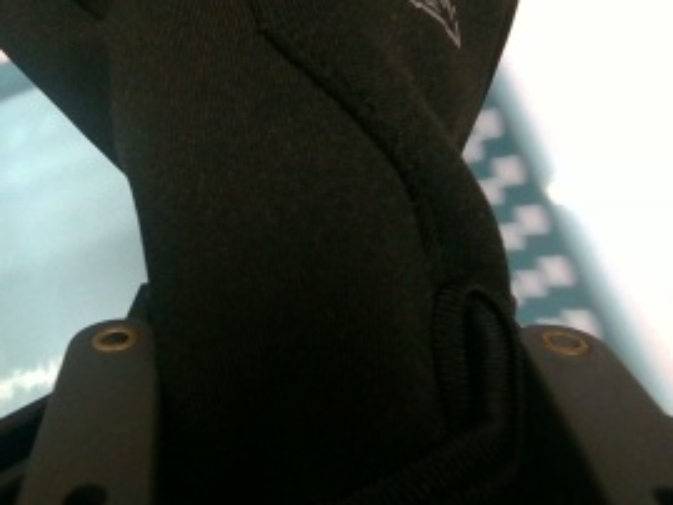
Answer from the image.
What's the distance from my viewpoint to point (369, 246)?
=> 7.2 centimeters, roughly.
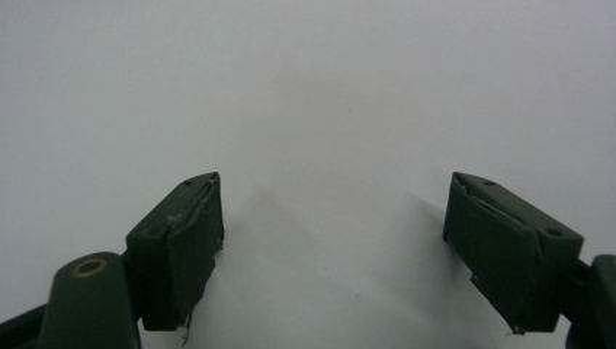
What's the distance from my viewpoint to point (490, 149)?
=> 12.8 centimeters, roughly.
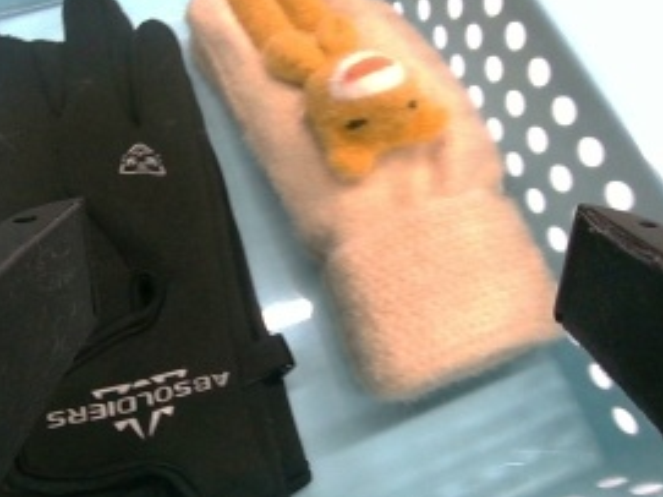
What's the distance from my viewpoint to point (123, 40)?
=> 20.3 centimeters, roughly.
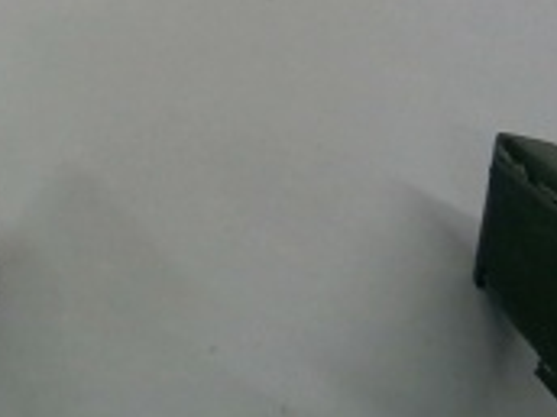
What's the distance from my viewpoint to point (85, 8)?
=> 13.0 centimeters, roughly.
